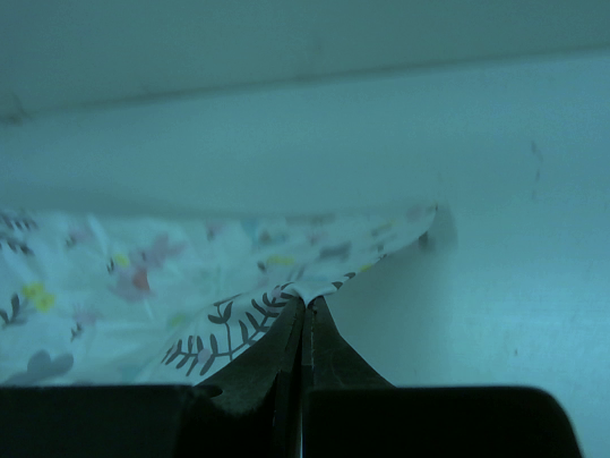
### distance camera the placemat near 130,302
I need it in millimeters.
485mm.

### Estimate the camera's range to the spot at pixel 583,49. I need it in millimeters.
462mm.

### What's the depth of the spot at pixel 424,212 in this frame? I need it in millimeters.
454mm.

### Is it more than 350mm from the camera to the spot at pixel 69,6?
Yes.

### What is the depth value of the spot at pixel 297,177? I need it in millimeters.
536mm.

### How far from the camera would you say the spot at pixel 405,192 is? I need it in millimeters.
481mm.

